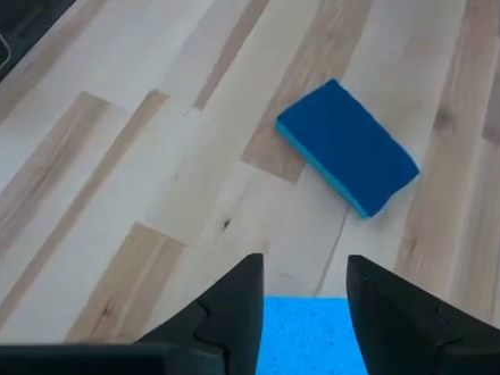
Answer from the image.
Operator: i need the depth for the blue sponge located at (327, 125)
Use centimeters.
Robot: 28.2 centimeters
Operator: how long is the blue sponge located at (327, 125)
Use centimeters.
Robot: 9.8 centimeters
